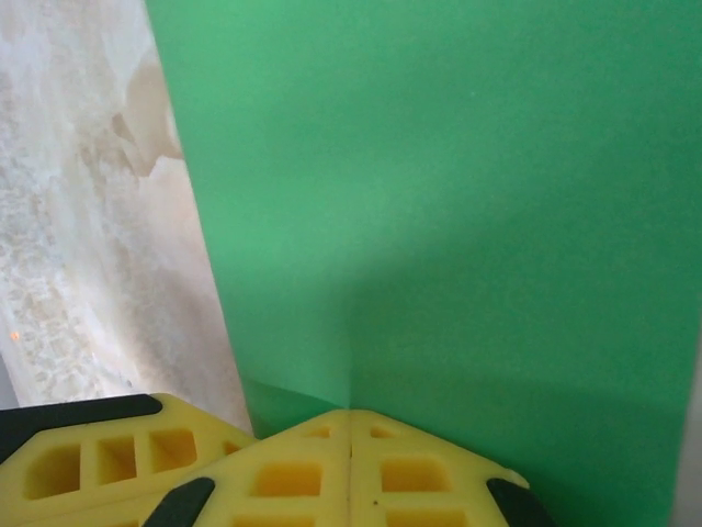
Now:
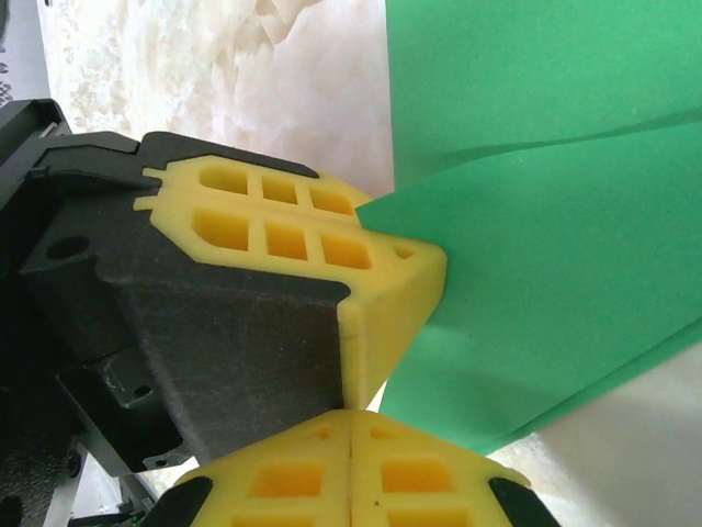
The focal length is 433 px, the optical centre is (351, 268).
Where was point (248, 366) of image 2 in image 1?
out of view
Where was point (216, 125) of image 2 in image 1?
[93, 224]
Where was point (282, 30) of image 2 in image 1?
[143, 166]
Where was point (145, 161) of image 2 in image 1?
moved
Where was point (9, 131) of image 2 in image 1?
out of view
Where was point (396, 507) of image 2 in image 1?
on the gripper
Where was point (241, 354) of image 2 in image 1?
out of view
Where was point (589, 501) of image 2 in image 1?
out of view
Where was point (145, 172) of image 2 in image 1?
out of view
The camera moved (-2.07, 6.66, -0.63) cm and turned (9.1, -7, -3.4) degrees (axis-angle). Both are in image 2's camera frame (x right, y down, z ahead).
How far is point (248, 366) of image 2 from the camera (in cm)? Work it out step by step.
In image 1: out of view, so can't triangulate
Depth ≈ 7.5 cm
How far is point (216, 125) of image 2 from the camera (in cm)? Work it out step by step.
In image 1: (93, 224)
Lens distortion: small
With the camera's turn undone = (93, 224) rotated by (-9.1, 7, 3.4) degrees = (162, 281)
Parallax in y = 281 - 125 = 156 px
Pixels from centre = 281 - 268 = 13 px
Depth = (focal length · move down - pixels from centre · move ahead) / parallax = (433 · 6.66 - 13 · (-0.63)) / 156 = (2883.78 - (-8.19)) / 156 = 2891.97 / 156 = 18.5 cm
